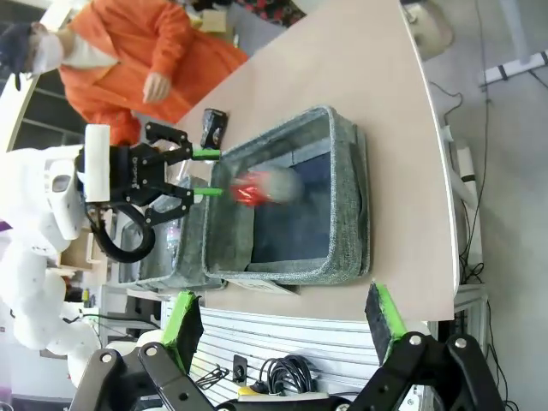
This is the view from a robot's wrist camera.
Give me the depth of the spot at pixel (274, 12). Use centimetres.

136.6 centimetres.

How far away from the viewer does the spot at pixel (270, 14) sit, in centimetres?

138.4 centimetres.

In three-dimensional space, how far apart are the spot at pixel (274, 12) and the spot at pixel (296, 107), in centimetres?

116.0 centimetres.

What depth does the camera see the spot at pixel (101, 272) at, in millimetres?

2141 millimetres.

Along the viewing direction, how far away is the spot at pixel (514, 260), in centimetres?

88.8 centimetres.

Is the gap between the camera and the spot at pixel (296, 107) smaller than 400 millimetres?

No.

